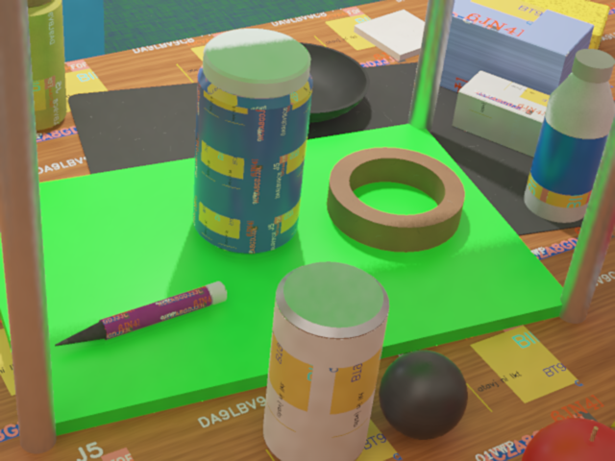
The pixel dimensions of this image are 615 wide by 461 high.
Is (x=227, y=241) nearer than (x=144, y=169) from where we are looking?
Yes

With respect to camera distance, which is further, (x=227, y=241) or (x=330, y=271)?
(x=227, y=241)

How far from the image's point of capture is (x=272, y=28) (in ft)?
3.832

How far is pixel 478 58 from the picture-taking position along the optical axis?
1.065m

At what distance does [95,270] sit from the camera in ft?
2.726

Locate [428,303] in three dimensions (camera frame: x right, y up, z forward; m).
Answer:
(0.087, -0.053, 0.834)

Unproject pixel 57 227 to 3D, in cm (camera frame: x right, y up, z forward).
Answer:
(-18.7, 0.3, 86.6)

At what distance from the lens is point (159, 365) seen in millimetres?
762

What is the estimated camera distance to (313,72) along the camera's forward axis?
1.084 metres

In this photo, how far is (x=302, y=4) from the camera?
2.815 m

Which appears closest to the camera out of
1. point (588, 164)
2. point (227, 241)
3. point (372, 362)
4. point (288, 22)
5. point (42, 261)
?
point (42, 261)

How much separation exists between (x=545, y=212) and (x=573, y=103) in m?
0.101

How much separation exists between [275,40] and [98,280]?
211mm

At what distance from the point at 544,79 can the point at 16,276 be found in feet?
1.902

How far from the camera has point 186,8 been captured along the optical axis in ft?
9.011

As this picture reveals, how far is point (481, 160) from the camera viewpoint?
3.308 ft

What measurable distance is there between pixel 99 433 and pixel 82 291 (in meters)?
0.123
